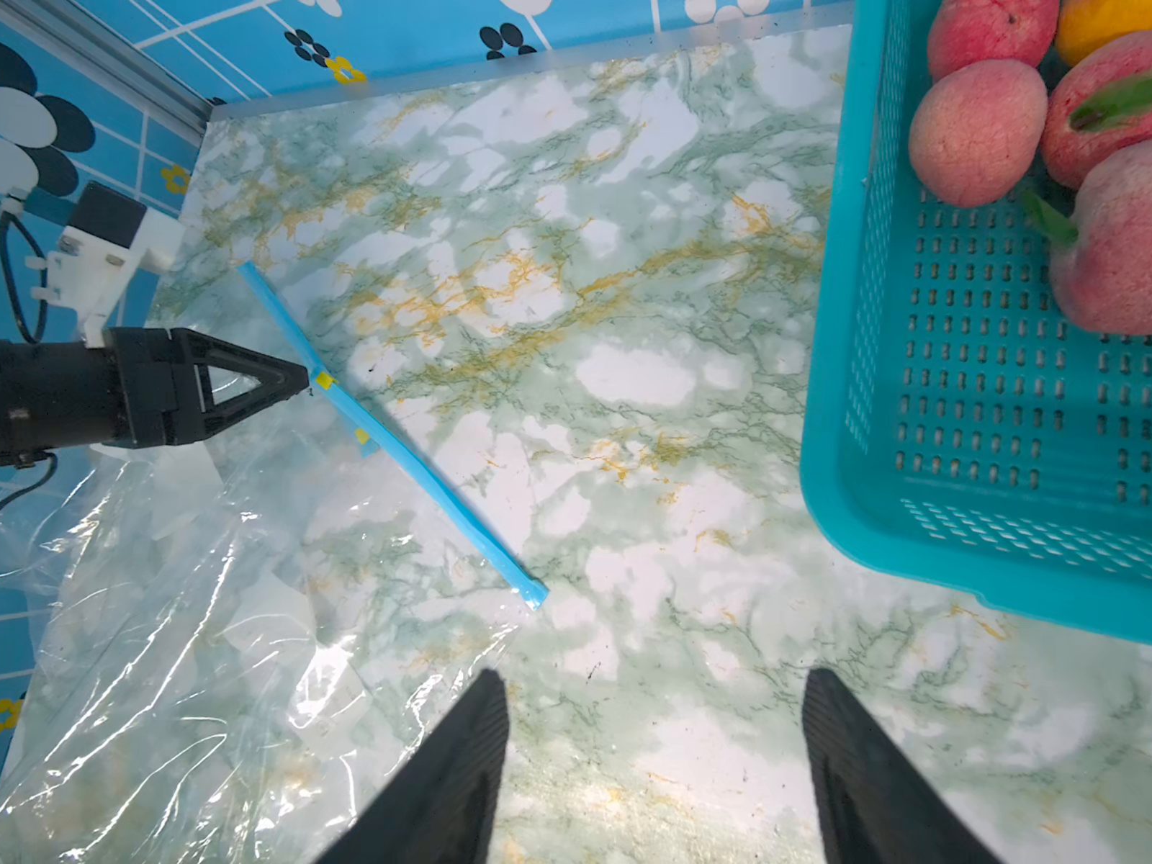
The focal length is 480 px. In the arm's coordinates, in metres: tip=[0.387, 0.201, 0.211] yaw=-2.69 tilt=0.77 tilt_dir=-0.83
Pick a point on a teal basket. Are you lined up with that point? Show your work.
Teal basket: pixel (970, 448)
Going straight down, the gripper lands at: (735, 609)
Gap right in the picture ≈ 0.130 m
Gap up in the picture ≈ 0.083 m
Picture right, in the arm's axes = (cos(yaw), sin(yaw)) = (cos(-2.69), sin(-2.69)) = (-0.900, -0.436)
Picture up, in the arm's axes = (-sin(yaw), cos(yaw)) = (0.436, -0.900)
Move = gap right × picture right + gap up × picture up = 0.130 × (-0.900, -0.436) + 0.083 × (0.436, -0.900) = (-0.081, -0.131) m
Goal = tip + move = (0.387, 0.201) + (-0.081, -0.131) = (0.306, 0.070) m
Length of the move = √((-0.081)² + (-0.131)²) = 0.154 m
Lined up (within 0.02 m)? 0.154 ≥ 0.02, so no
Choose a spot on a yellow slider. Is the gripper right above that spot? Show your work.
Yellow slider: pixel (325, 380)
Going straight down, the gripper lands at: (735, 609)
Gap right in the picture ≈ -0.322 m
Gap up in the picture ≈ 0.156 m
Picture right, in the arm's axes = (cos(yaw), sin(yaw)) = (cos(-2.69), sin(-2.69)) = (-0.900, -0.436)
Picture up, in the arm's axes = (-sin(yaw), cos(yaw)) = (0.436, -0.900)
Move = gap right × picture right + gap up × picture up = -0.322 × (-0.900, -0.436) + 0.156 × (0.436, -0.900) = (0.358, 0.000) m
Goal = tip + move = (0.387, 0.201) + (0.358, 0.000) = (0.745, 0.201) m
Length of the move = √(0.358² + 0.000²) = 0.358 m
Lined up (within 0.02 m)? 0.358 ≥ 0.02, so no
